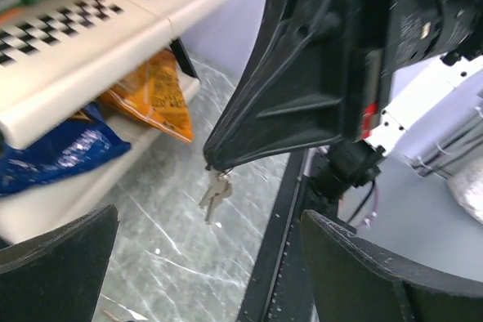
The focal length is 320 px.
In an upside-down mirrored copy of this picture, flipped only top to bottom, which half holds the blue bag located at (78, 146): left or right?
left

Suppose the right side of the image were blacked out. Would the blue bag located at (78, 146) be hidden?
no

